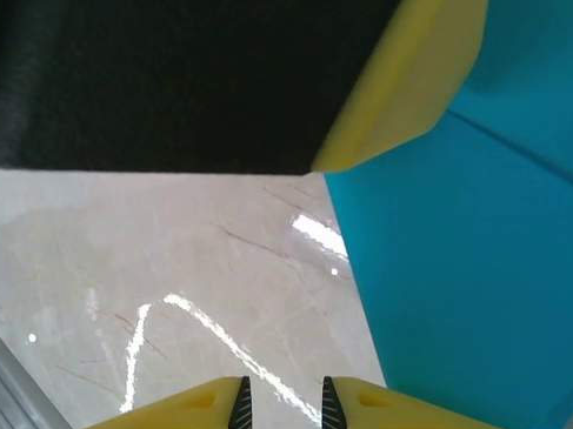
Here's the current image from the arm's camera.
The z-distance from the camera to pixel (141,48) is 1.7 inches.
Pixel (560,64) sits 3.2 inches from the camera.
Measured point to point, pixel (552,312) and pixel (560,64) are 1.8 inches apart.
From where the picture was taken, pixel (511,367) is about 3.7 inches away.
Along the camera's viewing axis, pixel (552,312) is 3.4 inches out.
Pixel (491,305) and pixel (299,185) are 2.1 inches apart.
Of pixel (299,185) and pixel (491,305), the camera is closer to pixel (491,305).
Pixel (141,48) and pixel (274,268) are 3.6 inches apart.
